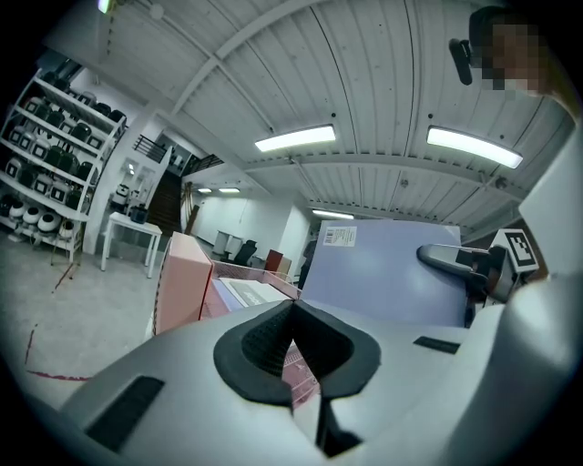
Which object has the greater depth, point <237, 217> or point <256, 288>? Answer in a sentence.
Answer: Given point <237, 217> and point <256, 288>, the farther one from the lens is point <237, 217>.
What's the 3D distance point <237, 217> to point <353, 149>? Answer in a sentence.
Answer: Measured point to point, point <237, 217> and point <353, 149> are 3.97 m apart.
Tell me how far into the scene point <280, 257> sits, measured from the camera. Answer in a sentence.
Answer: In this image, the depth of point <280, 257> is roughly 3.42 m.
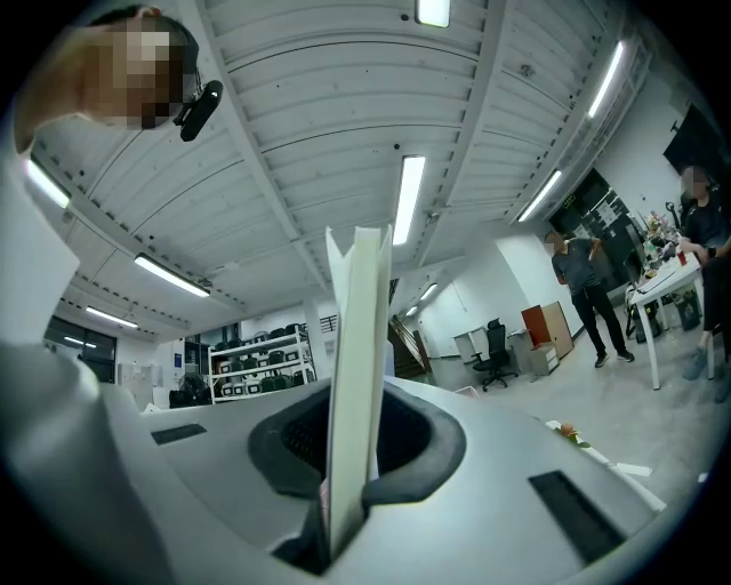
Which object has the greater depth, point <486, 269> or point <316, 242>? Answer in a sentence.
Answer: Given point <486, 269> and point <316, 242>, the farther one from the lens is point <486, 269>.
What's the 3D distance point <279, 261> to point <280, 317>? Answer in a sentence.
Answer: Measured point to point, point <279, 261> and point <280, 317> are 3.18 m apart.
Tell me how far into the scene point <279, 261> sits, measured from the camera. Answer in a sentence.
Answer: In this image, the depth of point <279, 261> is roughly 2.53 m.
